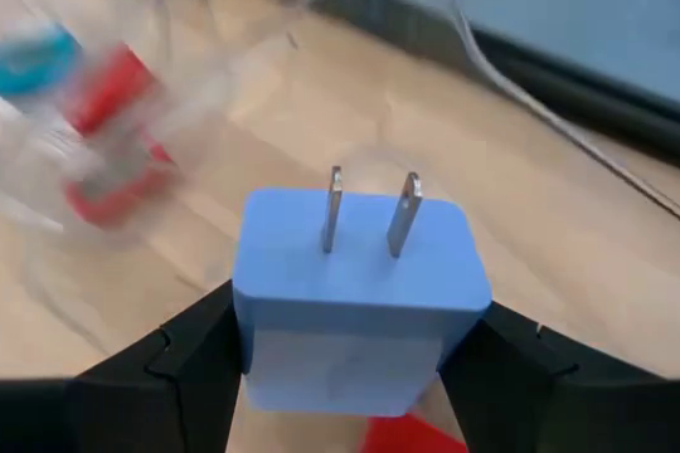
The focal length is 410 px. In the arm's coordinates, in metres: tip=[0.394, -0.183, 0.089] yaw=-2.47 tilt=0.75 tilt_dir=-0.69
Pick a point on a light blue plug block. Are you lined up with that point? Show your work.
Light blue plug block: pixel (362, 302)
Going straight down, the gripper lands at: (342, 293)
Error right in the image ≈ 0.006 m
Error up in the image ≈ -0.009 m
Image right, in the arm's axes = (cos(yaw), sin(yaw)) = (cos(-2.47), sin(-2.47)) = (-0.783, -0.622)
Image up, in the arm's axes = (-sin(yaw), cos(yaw)) = (0.622, -0.783)
Move = error right × image right + error up × image up = 0.006 × (-0.783, -0.622) + (-0.009) × (0.622, -0.783) = (-0.010, 0.003) m
Goal = tip + move = (0.394, -0.183) + (-0.010, 0.003) = (0.384, -0.180) m
Length of the move = √((-0.010)² + 0.003²) = 0.010 m
Lined up (within 0.02 m)? 0.010 < 0.02, so yes
